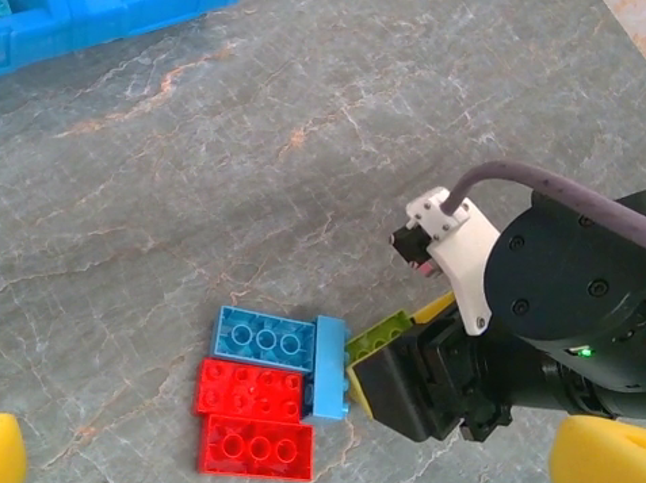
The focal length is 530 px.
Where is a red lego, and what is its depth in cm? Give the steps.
Position in the image: (239, 447)
Opposite edges: (201, 443), (312, 451)
Apparent size = sqrt((312 - 201)^2 + (451 - 443)^2) = 111 px
Physical size ≈ 6.6 cm
Depth = focal length * physical size / apparent size = 530 * 6.6 / 111 = 31.5 cm
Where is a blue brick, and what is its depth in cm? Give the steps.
Position in the image: (256, 338)
Opposite edges: (216, 330), (313, 349)
Apparent size = sqrt((313 - 216)^2 + (349 - 330)^2) = 99 px
Physical size ≈ 6.4 cm
Depth = focal length * physical size / apparent size = 530 * 6.4 / 99 = 34.3 cm
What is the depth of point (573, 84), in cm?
61.8
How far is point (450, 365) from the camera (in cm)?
27.0
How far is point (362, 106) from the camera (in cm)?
48.4
